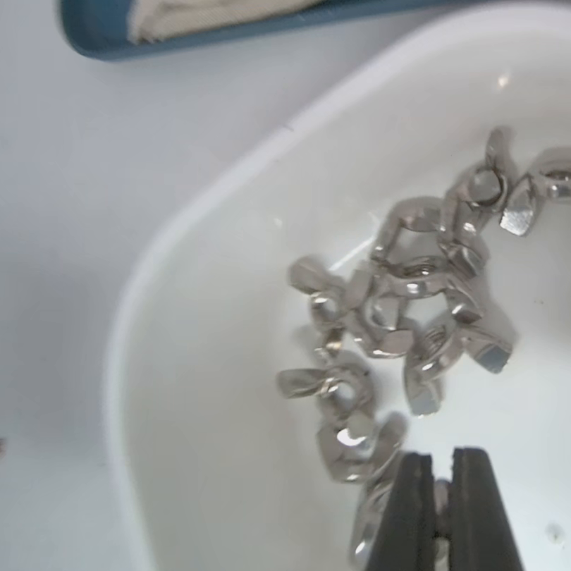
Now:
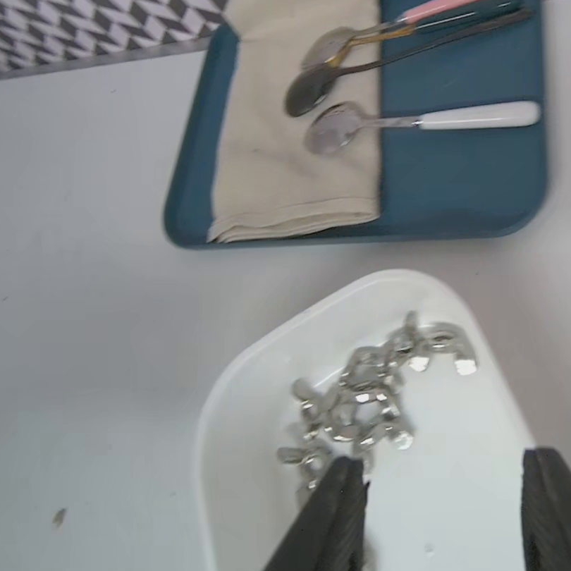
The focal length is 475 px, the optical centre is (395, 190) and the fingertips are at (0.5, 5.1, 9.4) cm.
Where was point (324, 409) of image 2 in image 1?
[349, 306]
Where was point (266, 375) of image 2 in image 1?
[236, 254]
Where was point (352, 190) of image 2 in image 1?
out of view
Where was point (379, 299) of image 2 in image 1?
[431, 102]
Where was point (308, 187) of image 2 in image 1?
out of view
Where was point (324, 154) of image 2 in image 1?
out of view
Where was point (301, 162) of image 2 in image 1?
out of view
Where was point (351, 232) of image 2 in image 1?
out of view
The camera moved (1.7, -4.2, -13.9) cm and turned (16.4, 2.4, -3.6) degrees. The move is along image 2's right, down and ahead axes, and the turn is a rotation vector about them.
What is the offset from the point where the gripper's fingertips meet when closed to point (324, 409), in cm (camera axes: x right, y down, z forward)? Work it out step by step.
In image 1: (349, 306)
Lens distortion: small, but non-square pixels can throw off triangulation
Estimated depth ≈ 28.9 cm
Right of the camera ≈ -4.4 cm
Down from the camera ≈ 12.4 cm
From the fingertips = (right, down, depth) - fingertips = (-4.4, 12.4, 28.9) - (0.5, 5.1, 9.4) = (-4.9, 7.3, 19.5) cm
Would the fingertips close on that exact spot? no
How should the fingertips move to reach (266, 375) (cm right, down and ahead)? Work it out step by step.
In image 1: (236, 254)
Lens distortion: small
Without the rotation = (236, 254) rotated by (-16.4, -2.4, 3.6) degrees = (191, 392)
Shift in x = 191 - 266 = -75 px
Pixels from centre = 191 - 395 = -204 px
Depth = (focal length · move right - pixels from centre · move ahead) / shift = (475 · 1.7 - (-204) · (-13.9)) / (-75) = (807.5 - 2835.6) / (-75) = -2028.1 / (-75) = 27.0 cm
Right of the camera ≈ -7.4 cm
Down from the camera ≈ 9.8 cm
From the fingertips = (right, down, depth) - fingertips = (-7.4, 9.8, 27.0) - (0.5, 5.1, 9.4) = (-7.9, 4.7, 17.6) cm
Would the fingertips close on that exact spot? no
